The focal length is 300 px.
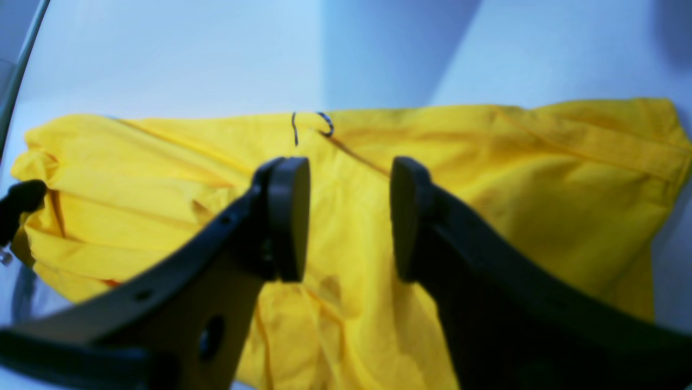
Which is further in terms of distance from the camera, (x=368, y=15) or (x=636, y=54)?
(x=368, y=15)

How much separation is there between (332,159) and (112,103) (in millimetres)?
291

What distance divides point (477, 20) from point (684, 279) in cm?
17.3

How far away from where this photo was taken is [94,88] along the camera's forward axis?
1.099 ft

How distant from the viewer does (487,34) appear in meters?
0.181

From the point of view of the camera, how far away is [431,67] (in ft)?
0.627

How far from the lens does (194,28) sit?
11.07 inches

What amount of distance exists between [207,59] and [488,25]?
23.2cm

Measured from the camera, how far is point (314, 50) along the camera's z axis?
8.91 inches

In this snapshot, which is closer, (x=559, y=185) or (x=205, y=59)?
(x=559, y=185)

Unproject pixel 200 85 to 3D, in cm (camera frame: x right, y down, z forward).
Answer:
(-13.3, -10.0, 26.8)

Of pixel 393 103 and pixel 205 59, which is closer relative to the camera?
pixel 393 103

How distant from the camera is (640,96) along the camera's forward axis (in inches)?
5.88

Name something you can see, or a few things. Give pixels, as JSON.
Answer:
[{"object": "fabric", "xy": [486, 179]}]

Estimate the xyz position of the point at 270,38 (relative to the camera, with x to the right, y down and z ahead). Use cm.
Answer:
(-6.3, -12.9, 24.4)

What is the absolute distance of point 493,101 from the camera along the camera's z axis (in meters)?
0.174

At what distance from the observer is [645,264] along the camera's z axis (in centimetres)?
13.7

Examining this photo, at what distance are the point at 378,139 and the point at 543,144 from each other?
87 mm
